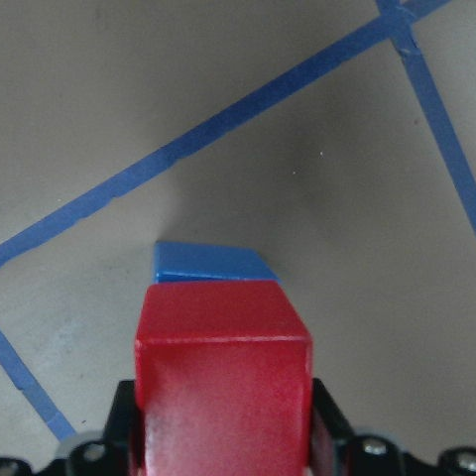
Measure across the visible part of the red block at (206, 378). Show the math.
True size ~ 5.1 cm
Endpoints: (137, 378), (310, 378)
Size in the image = 310 - 137 = 173 px
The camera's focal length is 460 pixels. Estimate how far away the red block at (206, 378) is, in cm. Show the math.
Distance = focal length * true size / size in the image = 460 * 5.1 / 173 = 13.6 cm
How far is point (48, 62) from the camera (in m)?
0.200
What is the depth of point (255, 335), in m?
0.132
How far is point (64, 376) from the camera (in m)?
0.234
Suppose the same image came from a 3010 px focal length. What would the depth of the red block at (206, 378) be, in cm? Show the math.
Distance = focal length * true size / size in the image = 3010 * 5.1 / 173 = 88.7 cm
